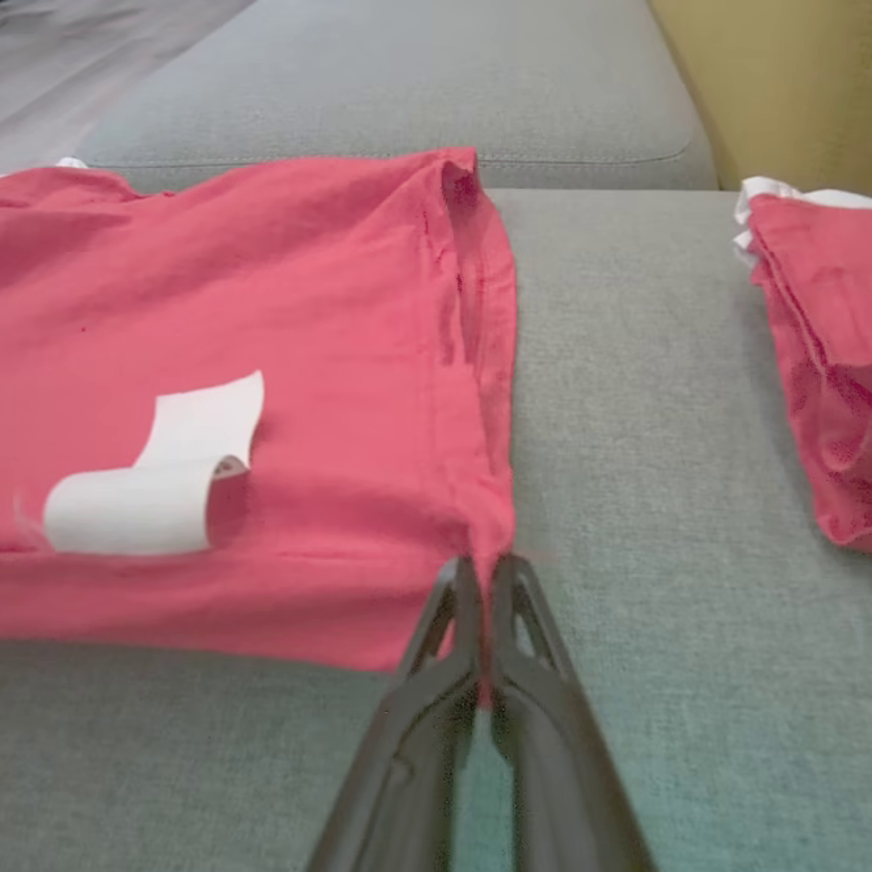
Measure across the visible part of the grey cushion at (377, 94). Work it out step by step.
Actual size ≈ 49.2 cm
Edges: (126, 96), (686, 93)
Apparent size = √((686 − 126)² + (96 − 93)²) = 560 px
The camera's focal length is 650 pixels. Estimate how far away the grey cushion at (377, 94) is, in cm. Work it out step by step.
Distance from the camera = focal length × actual size / apparent size = 650 × 49.2 / 560 = 57.1 cm
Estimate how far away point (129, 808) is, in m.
0.136
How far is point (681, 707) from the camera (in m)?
0.148
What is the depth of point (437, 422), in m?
0.159
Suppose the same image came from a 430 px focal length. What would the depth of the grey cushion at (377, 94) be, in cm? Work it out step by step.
Distance from the camera = focal length × actual size / apparent size = 430 × 49.2 / 560 = 37.8 cm
